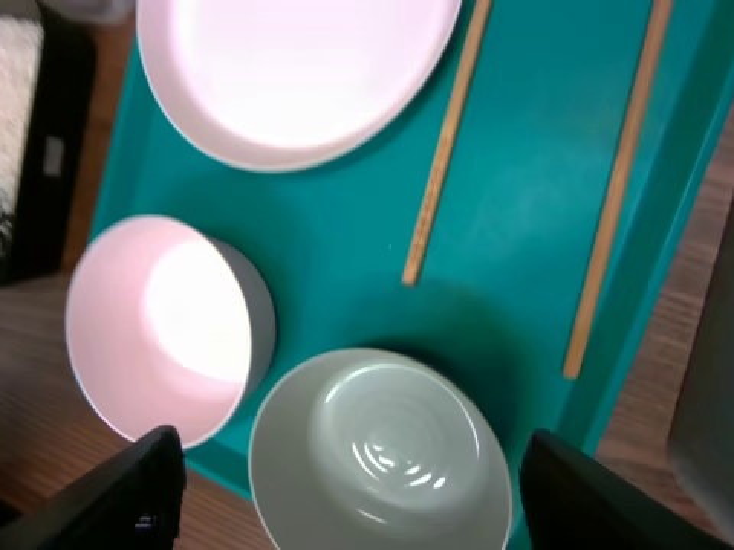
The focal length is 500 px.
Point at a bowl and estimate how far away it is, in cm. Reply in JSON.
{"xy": [168, 304], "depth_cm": 30.3}
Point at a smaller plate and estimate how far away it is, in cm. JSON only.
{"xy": [285, 77], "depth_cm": 27.0}
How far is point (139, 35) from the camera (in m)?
0.279
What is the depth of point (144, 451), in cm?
8.0
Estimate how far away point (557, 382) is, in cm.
23.0
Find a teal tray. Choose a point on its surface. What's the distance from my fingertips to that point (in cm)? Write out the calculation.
Where the fingertips would meet: pixel (349, 454), depth ≈ 9.5 cm
Teal tray: pixel (318, 222), depth ≈ 26.9 cm
Forward = object depth − fingertip depth = 26.9 − 9.5 = 17.4 cm
Right of the fingertips ≈ -1.7 cm
Down from the fingertips ≈ -6.2 cm
Total distance = √(forward² + right² + down²) = √(17.4² + (-1.7)² + (-6.2)²) = 18.5 cm
